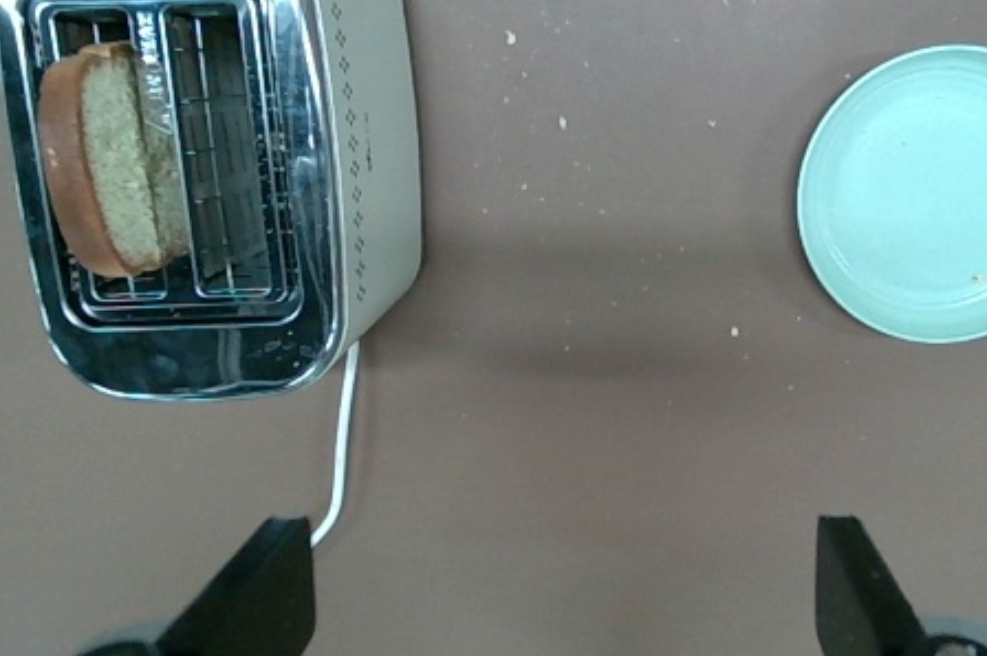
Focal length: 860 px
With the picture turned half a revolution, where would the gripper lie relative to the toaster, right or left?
left
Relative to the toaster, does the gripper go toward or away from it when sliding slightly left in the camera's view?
toward
